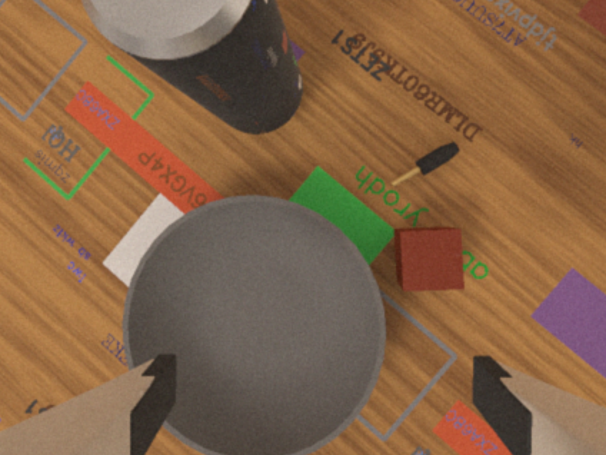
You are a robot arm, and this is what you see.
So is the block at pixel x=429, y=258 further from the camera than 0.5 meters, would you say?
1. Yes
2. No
2.
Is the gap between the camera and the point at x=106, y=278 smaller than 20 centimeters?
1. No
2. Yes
1.
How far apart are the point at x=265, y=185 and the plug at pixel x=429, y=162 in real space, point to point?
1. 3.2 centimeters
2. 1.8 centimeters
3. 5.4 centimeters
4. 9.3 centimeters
4.
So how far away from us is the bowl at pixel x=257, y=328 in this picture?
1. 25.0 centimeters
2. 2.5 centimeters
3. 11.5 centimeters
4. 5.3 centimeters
1.
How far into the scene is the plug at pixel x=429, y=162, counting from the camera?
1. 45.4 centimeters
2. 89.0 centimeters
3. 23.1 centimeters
3.
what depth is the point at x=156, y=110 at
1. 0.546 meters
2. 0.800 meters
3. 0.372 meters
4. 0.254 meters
4.
